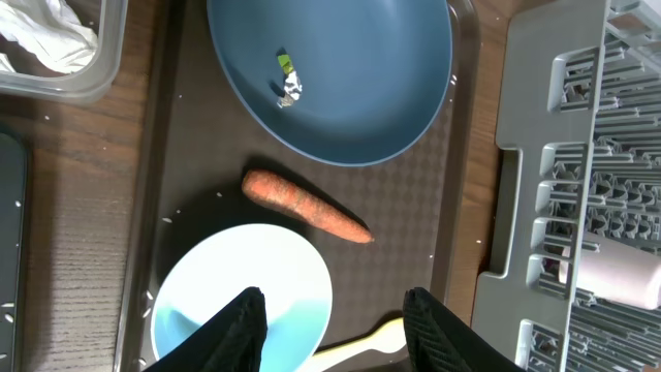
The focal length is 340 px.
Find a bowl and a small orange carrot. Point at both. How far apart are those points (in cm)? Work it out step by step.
Bowl: at (255, 254), depth ≈ 25.4 cm
Small orange carrot: at (270, 190), depth ≈ 24.6 cm
Offset in the image plane ≈ 5.0 cm
Depth offset = 25.4 - 24.6 = 0.8 cm
Distance = √(offset in the image plane² + depth offset²) = √(5.0² + 0.8²) = 5.1 cm
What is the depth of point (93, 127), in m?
0.21
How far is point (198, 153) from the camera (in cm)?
24.3
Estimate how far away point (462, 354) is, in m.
0.06
